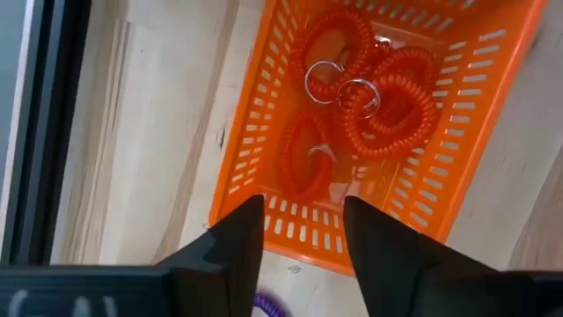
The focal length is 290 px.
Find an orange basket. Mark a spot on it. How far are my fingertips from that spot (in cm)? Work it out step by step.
Where the fingertips would meet: at (310, 211), depth ~ 11.0 cm
Orange basket: at (476, 32), depth ~ 14.5 cm
Ahead = object depth - fingertip depth = 14.5 - 11.0 = 3.5 cm
Right of the fingertips ~ 8.9 cm
Down from the fingertips ~ -8.6 cm
Distance = sqrt(ahead**2 + right**2 + down**2) = sqrt(3.5**2 + 8.9**2 + (-8.6)**2) = 12.9 cm
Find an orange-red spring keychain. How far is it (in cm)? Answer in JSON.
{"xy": [308, 192], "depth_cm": 19.0}
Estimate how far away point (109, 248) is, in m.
0.218
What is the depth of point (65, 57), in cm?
19.0
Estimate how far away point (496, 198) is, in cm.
19.0
